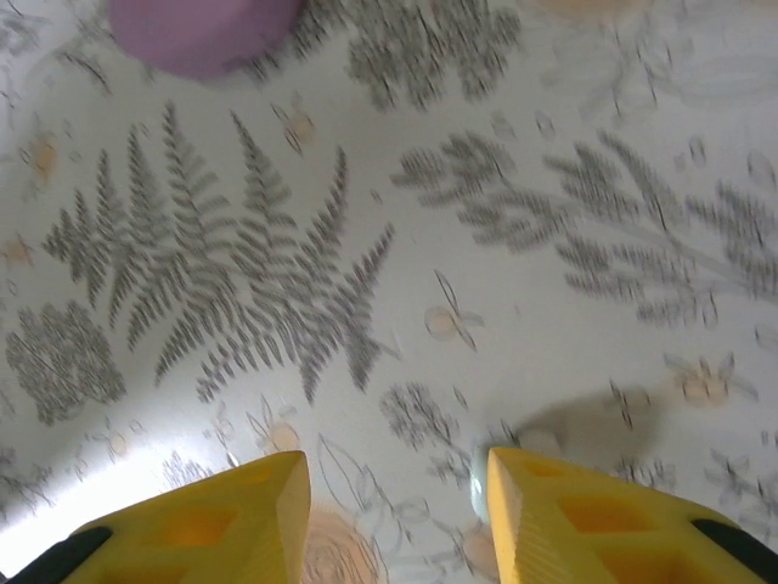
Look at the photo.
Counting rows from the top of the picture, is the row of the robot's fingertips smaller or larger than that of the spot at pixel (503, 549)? Smaller
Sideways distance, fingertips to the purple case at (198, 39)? Left 2.1in
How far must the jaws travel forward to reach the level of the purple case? 3.1in
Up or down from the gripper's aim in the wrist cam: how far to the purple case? Up 3.1in
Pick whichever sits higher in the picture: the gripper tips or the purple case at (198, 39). The purple case at (198, 39)
